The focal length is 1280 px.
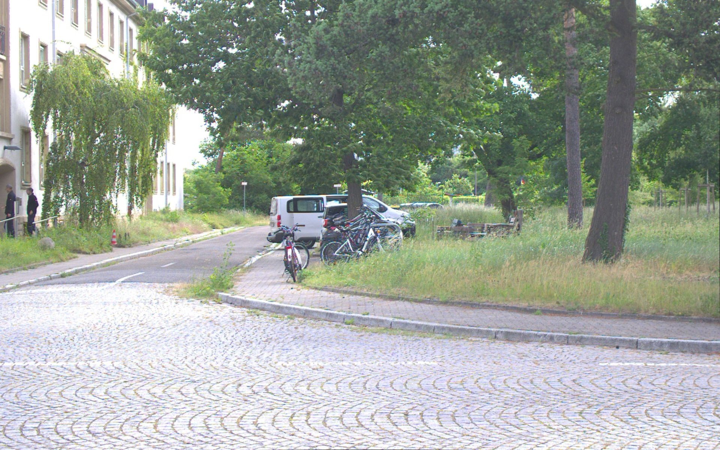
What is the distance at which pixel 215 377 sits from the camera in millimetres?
11050

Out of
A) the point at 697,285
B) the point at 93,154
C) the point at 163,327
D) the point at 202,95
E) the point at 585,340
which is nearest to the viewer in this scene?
the point at 585,340

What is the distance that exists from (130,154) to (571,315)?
103ft

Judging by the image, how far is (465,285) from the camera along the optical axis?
19.2 m

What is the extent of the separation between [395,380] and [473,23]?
9.50 metres

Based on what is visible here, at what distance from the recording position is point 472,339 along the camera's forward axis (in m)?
15.2

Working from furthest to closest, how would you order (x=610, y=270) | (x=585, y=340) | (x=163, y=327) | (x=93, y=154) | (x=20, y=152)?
(x=93, y=154) → (x=20, y=152) → (x=610, y=270) → (x=163, y=327) → (x=585, y=340)

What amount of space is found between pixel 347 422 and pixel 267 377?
247 cm

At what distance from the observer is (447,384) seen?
1059 cm

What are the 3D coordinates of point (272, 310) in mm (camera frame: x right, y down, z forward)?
(-1255, 1327, 19031)

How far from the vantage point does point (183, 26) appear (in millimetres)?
35084

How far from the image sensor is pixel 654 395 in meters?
9.80

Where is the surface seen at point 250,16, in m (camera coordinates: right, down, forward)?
(-3.01, -5.69, 36.09)

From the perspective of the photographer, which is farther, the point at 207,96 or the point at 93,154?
the point at 93,154

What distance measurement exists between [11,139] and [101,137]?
372cm

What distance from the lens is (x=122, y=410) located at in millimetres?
9242

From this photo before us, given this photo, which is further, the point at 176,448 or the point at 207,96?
the point at 207,96

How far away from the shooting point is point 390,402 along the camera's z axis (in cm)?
954

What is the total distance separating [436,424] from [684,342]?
604 centimetres

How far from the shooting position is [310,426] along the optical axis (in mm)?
8610

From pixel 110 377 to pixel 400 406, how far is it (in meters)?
3.09

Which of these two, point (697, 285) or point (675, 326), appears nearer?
point (675, 326)

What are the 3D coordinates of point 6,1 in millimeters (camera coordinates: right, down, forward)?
(-11660, -7228, 42665)
